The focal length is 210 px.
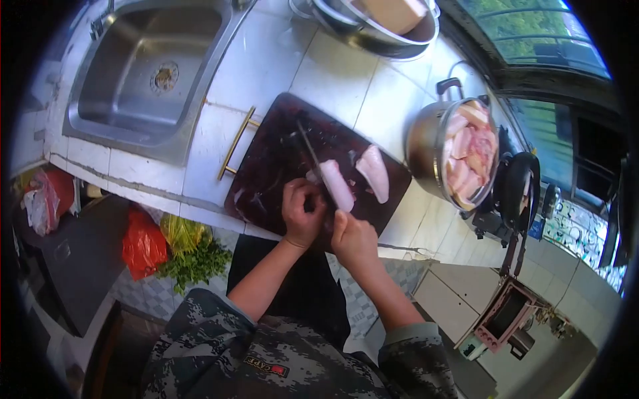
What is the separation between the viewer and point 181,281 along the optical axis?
948 mm

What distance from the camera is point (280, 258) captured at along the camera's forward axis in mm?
360

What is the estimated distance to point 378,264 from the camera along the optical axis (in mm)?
329

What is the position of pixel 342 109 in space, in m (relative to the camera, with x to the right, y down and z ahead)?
(0.040, -0.198, 0.388)

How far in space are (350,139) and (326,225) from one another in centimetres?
17.4

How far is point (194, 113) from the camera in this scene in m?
0.30

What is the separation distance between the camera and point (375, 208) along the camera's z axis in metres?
0.45

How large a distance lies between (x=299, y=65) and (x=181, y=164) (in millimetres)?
303

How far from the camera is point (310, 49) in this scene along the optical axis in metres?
0.32

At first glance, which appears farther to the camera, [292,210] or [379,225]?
[379,225]

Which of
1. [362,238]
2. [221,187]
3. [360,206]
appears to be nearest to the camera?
[362,238]

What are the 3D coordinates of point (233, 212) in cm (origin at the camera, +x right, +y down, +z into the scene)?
(-17.3, 1.4, 37.3)

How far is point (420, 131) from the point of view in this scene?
1.233 feet

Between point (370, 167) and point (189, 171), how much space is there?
363 mm

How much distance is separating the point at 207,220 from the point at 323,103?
1.116 feet

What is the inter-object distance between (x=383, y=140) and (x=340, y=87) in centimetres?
15.3

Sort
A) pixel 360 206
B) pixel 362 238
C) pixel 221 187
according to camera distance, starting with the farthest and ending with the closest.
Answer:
pixel 360 206 > pixel 221 187 > pixel 362 238

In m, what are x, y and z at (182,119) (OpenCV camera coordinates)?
(-0.276, -0.170, 0.307)

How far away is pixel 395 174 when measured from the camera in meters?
0.45

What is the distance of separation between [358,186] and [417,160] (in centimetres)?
14.4

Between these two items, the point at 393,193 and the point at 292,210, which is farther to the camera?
the point at 393,193

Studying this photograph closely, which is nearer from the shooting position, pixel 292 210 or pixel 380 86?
pixel 292 210

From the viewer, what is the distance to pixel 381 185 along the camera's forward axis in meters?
0.41
